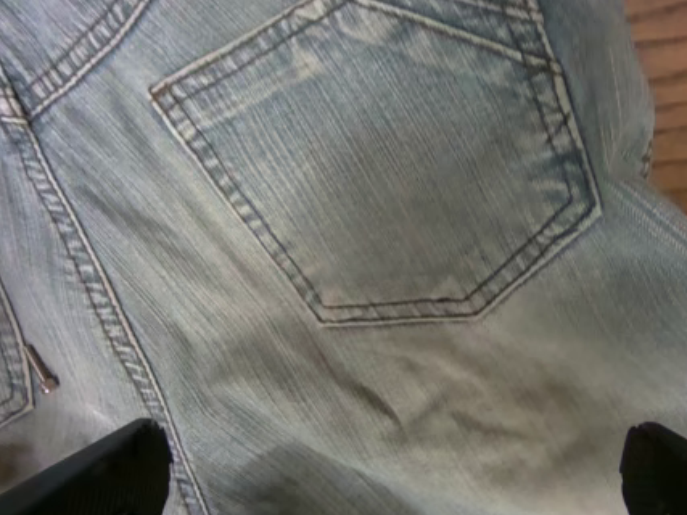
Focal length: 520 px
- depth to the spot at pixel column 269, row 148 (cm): 20.0
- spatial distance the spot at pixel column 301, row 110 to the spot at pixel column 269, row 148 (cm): 1.9
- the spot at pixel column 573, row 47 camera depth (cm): 16.6
